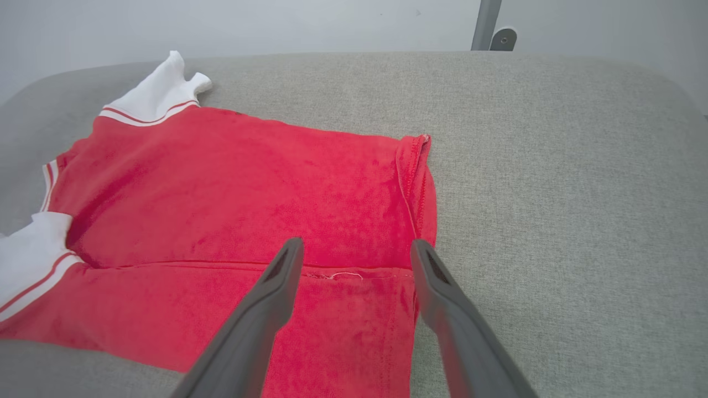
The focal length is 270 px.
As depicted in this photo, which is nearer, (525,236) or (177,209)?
(525,236)

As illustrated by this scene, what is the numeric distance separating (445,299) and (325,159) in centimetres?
19.8

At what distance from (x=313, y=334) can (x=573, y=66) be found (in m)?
0.394

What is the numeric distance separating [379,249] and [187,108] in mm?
278

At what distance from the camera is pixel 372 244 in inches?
8.41

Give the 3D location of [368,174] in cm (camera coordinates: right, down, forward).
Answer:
(1.4, -2.1, 24.3)

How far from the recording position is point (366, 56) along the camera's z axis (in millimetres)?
355

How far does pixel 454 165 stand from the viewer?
0.243 m

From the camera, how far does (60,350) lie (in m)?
0.223

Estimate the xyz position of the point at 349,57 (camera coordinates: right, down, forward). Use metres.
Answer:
(-0.003, -0.185, 0.357)

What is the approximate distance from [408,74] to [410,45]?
255 millimetres

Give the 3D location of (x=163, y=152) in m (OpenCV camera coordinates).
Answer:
(-0.202, -0.049, 0.288)

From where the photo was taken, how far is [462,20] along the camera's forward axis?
0.470m

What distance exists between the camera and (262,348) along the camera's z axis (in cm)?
6.8

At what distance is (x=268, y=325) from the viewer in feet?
0.238

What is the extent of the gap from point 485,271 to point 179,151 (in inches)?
12.31

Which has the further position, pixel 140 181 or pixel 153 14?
pixel 153 14

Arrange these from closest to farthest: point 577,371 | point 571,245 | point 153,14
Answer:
point 577,371 → point 571,245 → point 153,14

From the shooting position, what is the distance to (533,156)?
0.789 feet

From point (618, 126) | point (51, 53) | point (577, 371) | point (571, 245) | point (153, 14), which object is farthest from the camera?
point (51, 53)

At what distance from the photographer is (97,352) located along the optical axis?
0.707ft

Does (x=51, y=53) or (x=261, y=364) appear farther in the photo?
(x=51, y=53)

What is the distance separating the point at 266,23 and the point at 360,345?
591 mm
